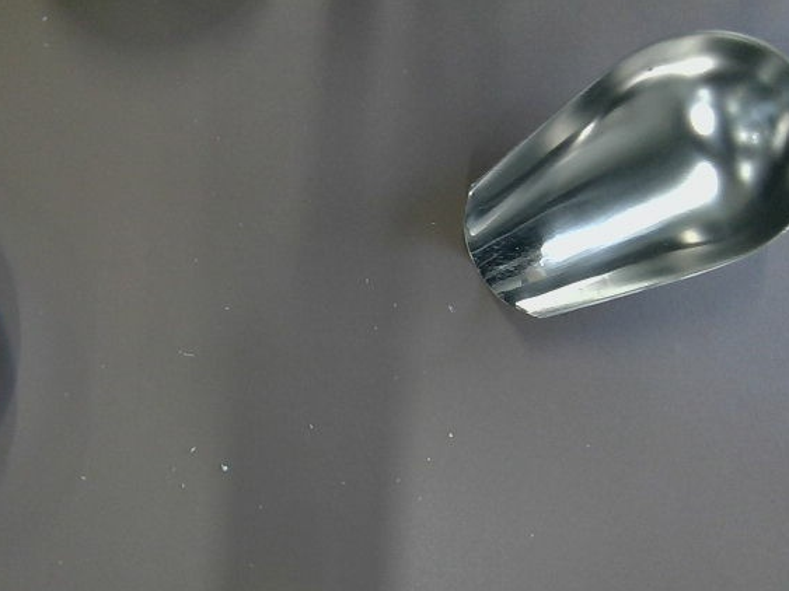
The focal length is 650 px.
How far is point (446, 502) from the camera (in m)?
0.320
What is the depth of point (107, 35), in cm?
34.6
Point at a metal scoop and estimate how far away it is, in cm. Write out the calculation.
Pixel: (655, 179)
Endpoints: (604, 77), (671, 281)
Size in pixels = √((671 - 604)² + (281 - 77)²) = 215 px
Physical size ≈ 9.4 cm
Distance from the camera = focal length × physical size / size in pixels = 650 × 9.4 / 215 = 28.4 cm
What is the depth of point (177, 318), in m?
0.340
